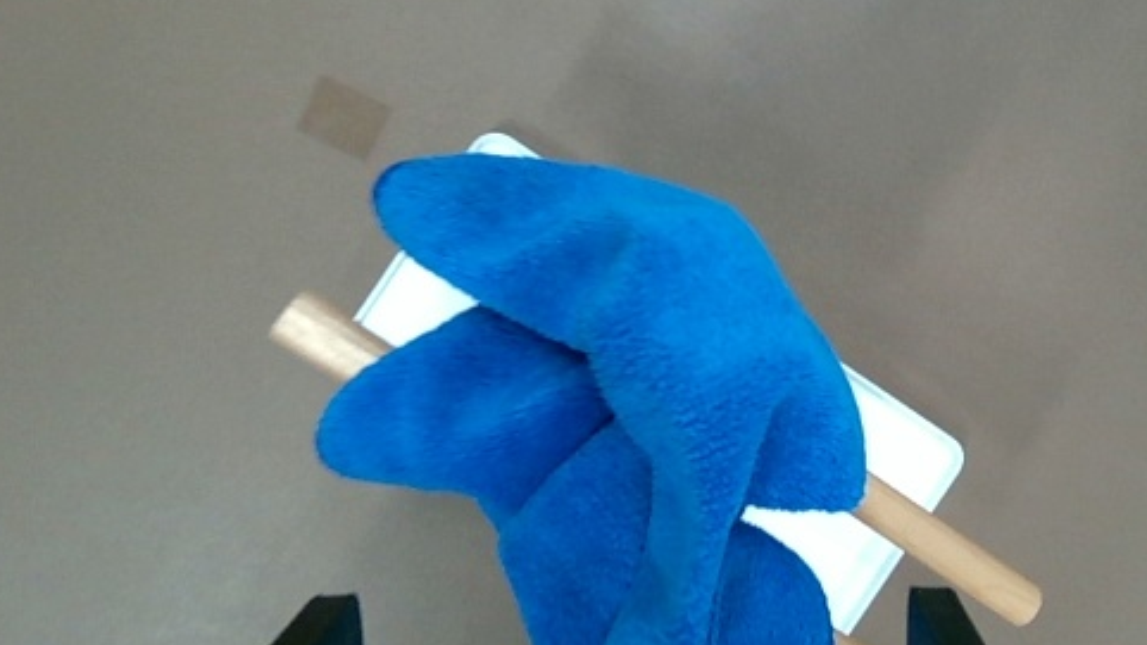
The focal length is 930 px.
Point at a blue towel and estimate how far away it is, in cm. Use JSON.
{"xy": [638, 382], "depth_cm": 19.0}
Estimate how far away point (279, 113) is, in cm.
35.4
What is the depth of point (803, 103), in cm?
37.7
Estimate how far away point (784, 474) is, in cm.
20.9
